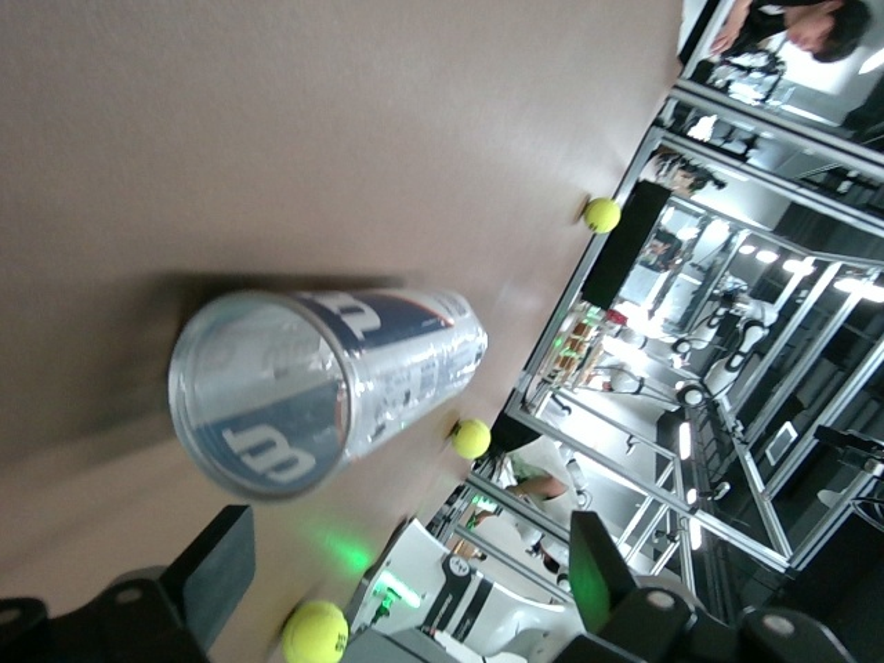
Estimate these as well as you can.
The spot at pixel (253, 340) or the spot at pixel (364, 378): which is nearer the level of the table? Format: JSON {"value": "spot at pixel (253, 340)"}
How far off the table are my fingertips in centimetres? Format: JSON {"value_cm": 11.0}
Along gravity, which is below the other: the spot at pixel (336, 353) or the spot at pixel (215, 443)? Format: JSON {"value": "spot at pixel (215, 443)"}
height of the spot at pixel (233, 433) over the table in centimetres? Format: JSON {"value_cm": 3.0}
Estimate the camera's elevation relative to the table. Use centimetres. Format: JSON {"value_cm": 12.8}
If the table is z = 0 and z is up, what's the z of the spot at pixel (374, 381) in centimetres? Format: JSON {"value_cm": 6.5}
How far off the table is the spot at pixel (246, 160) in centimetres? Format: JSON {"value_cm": 0.0}
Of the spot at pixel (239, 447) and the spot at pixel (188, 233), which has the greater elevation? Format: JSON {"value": "spot at pixel (239, 447)"}
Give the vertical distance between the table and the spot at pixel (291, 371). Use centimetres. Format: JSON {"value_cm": 3.6}
